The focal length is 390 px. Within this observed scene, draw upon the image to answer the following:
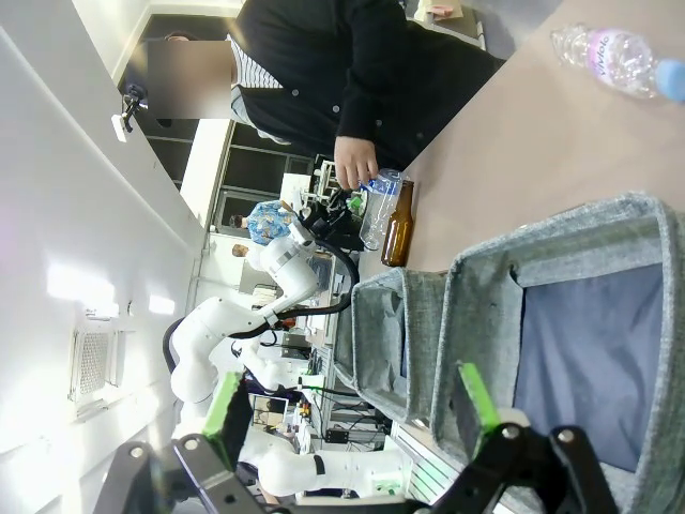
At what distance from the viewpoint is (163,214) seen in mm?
4013

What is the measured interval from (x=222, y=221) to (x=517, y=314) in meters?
5.597

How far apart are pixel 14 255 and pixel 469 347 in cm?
236.9

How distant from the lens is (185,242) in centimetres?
493.9

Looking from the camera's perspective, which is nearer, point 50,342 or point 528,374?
point 528,374

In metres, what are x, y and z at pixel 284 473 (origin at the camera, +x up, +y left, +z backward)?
(-0.524, 0.146, -0.857)

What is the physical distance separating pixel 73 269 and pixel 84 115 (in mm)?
1101

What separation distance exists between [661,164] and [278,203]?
4.628 meters

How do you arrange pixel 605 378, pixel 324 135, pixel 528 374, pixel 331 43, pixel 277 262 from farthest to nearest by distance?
pixel 277 262 > pixel 324 135 > pixel 331 43 > pixel 528 374 > pixel 605 378

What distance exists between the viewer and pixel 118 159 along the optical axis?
2754 mm

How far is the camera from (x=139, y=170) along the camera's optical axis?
322.1cm

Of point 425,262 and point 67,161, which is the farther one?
point 67,161

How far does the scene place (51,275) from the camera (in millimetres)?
2048

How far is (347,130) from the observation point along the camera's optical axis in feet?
2.382

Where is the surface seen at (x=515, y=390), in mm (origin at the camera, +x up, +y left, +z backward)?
(-142, -193, -385)

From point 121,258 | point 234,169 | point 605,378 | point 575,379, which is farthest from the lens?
point 234,169

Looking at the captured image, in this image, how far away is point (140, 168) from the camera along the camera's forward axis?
3.240 metres

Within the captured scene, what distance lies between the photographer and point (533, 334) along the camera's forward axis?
37.3 cm

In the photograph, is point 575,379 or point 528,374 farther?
point 528,374

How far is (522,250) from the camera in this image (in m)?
0.377

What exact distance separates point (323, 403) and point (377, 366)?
1720 millimetres

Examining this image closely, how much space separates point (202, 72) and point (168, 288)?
422.4 centimetres

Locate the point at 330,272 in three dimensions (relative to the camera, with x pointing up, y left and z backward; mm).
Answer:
(-58, 78, -2445)
